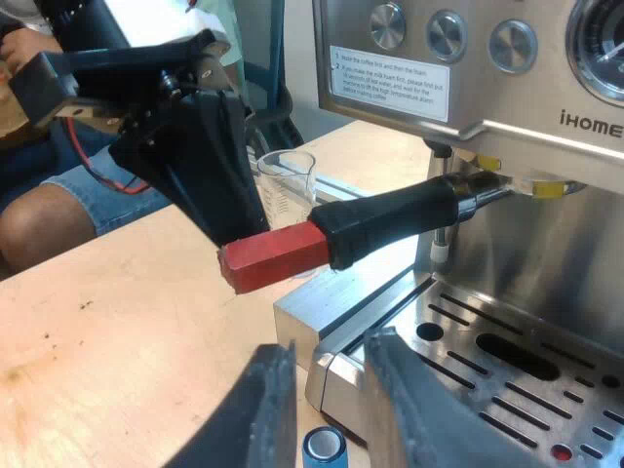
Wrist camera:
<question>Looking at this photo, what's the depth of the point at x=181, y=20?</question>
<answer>0.276 m.</answer>
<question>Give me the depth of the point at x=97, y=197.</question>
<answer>0.994 m.</answer>
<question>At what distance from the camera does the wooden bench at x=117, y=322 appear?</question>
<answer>0.538 m.</answer>
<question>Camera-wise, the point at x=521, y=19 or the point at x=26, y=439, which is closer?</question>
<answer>The point at x=521, y=19.</answer>
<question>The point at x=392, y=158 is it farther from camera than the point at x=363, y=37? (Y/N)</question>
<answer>Y.</answer>
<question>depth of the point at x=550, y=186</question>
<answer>0.287 m.</answer>
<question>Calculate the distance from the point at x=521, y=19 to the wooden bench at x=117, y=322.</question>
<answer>0.434 m.</answer>
